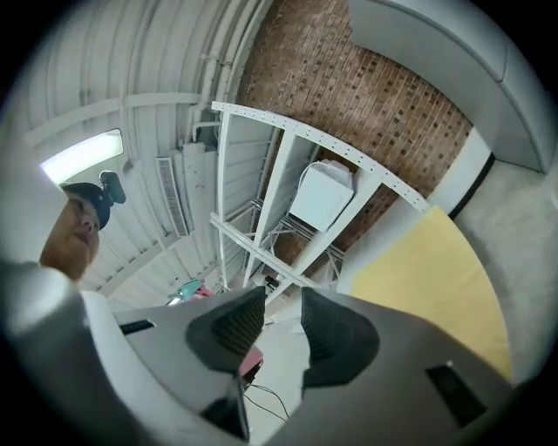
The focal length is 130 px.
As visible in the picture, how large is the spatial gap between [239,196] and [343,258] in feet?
4.32

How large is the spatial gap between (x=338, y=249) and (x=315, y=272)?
26.68 inches

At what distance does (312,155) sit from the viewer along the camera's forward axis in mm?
1057

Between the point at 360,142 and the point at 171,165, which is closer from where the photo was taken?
the point at 360,142

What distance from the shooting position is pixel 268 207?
819 millimetres

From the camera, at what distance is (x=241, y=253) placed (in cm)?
228.8

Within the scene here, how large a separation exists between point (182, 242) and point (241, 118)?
95.80 inches

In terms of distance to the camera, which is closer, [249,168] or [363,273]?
[363,273]

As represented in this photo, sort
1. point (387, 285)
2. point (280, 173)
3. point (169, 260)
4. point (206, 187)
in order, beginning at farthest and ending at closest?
point (169, 260), point (206, 187), point (280, 173), point (387, 285)

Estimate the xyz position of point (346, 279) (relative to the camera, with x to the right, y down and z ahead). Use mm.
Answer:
(558, 485, 1030)

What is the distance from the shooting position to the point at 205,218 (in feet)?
6.60

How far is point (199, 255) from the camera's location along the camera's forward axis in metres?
2.87

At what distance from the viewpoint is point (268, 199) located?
2.562 feet

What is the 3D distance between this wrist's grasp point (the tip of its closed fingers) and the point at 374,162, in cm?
57.7

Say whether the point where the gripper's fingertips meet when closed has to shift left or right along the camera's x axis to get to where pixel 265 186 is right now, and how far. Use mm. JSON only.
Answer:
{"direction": "left", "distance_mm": 199}

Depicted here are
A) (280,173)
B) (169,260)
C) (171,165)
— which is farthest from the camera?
(169,260)

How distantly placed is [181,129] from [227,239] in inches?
57.43

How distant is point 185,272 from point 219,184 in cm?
291.1

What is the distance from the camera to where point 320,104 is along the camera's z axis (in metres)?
0.87

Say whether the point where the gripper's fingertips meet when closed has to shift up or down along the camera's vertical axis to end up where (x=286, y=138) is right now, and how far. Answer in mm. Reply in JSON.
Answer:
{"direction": "up", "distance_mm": 448}

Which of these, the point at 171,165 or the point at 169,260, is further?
the point at 169,260

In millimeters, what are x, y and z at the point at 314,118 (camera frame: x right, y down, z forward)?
(279, -932, 957)

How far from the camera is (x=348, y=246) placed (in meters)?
1.43

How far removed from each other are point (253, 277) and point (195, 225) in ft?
4.06

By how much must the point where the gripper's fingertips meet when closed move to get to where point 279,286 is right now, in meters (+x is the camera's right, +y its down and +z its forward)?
(-0.030, 0.685, 1.357)

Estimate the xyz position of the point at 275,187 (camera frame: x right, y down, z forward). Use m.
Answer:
(-0.037, -0.201, 0.715)

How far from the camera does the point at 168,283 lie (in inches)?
87.23
